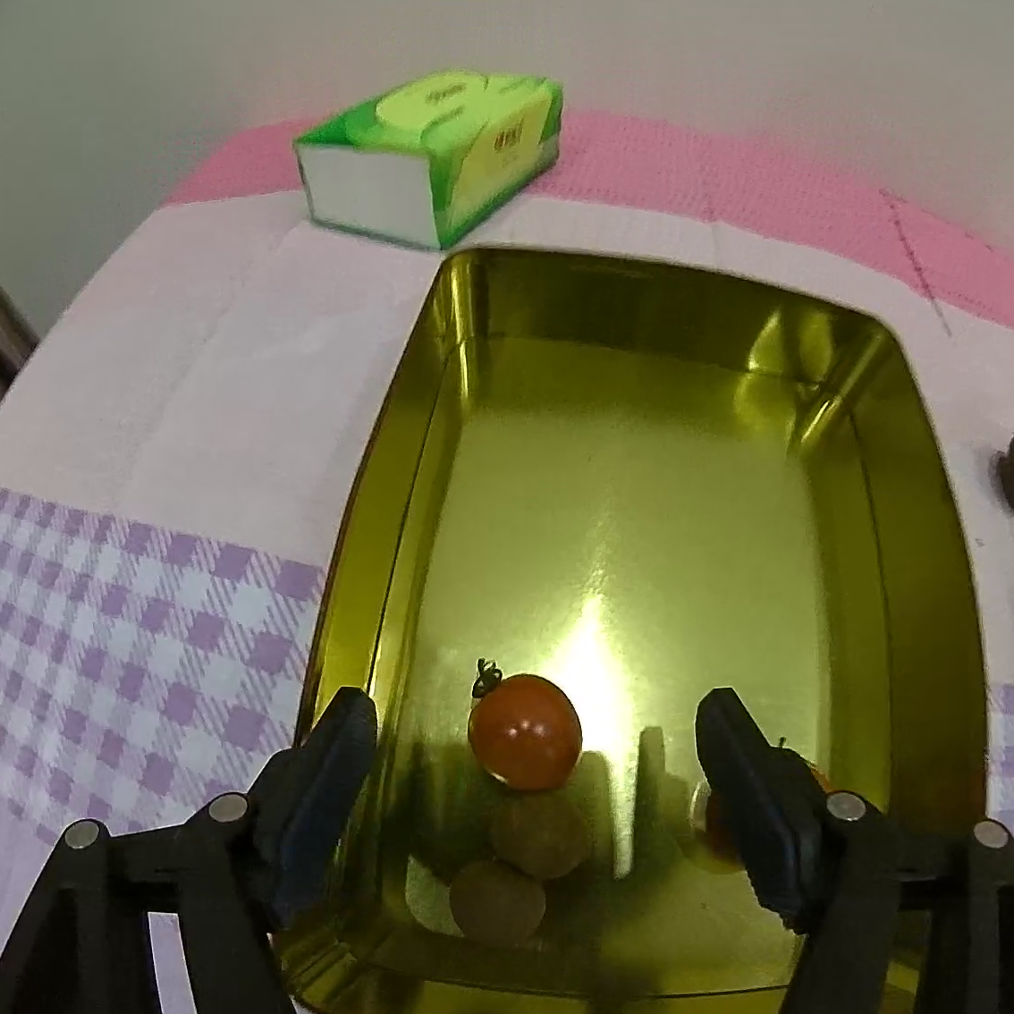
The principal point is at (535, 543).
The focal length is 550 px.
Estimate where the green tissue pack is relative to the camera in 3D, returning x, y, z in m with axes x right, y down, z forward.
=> (-0.045, -0.176, 0.195)
